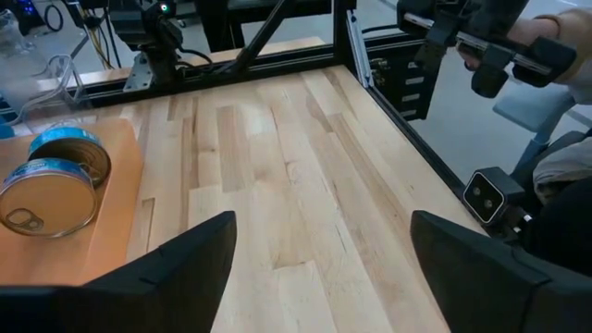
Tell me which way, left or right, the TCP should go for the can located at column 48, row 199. left
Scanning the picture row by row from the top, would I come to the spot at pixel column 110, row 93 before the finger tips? yes
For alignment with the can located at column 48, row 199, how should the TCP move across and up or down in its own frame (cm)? left: 28.5 cm and down: 8.6 cm
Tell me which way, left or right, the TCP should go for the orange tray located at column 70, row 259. left
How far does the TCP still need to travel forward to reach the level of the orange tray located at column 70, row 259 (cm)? approx. 17.6 cm
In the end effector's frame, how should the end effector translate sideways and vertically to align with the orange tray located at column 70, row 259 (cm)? left: 26.3 cm and down: 15.0 cm
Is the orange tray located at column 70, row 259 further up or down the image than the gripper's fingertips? down
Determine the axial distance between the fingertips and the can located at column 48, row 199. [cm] approx. 19.6 cm
